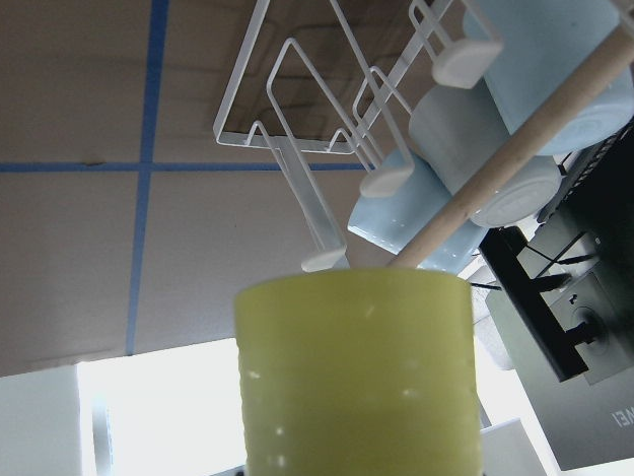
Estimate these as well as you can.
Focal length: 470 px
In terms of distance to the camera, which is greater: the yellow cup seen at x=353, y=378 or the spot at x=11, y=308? spot at x=11, y=308
